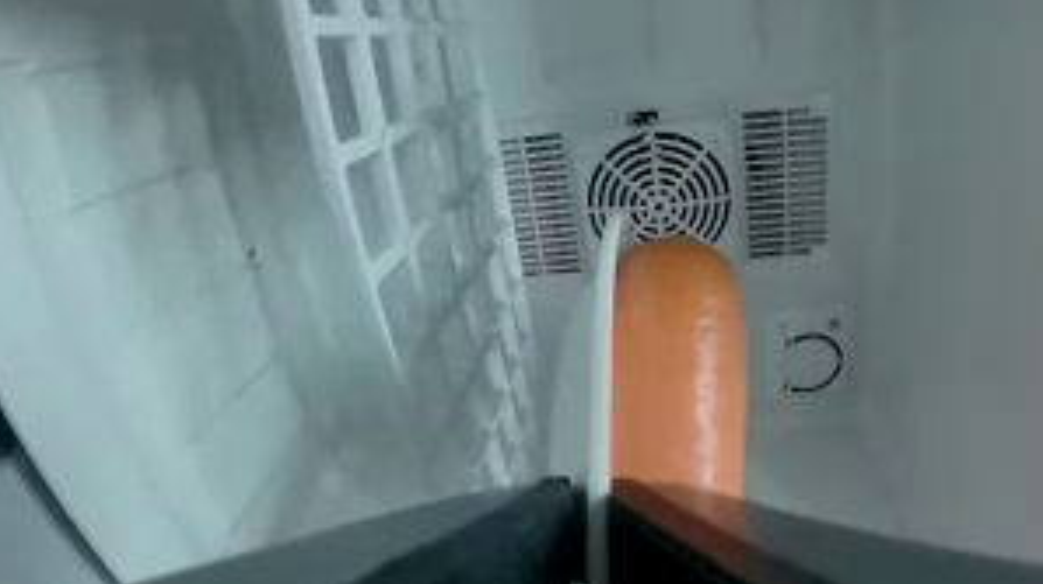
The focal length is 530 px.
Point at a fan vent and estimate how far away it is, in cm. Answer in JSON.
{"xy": [670, 180], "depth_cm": 29.7}
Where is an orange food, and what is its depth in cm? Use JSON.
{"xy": [677, 358], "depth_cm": 12.9}
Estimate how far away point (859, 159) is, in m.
0.287
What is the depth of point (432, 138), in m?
0.199
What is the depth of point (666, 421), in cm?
12.5
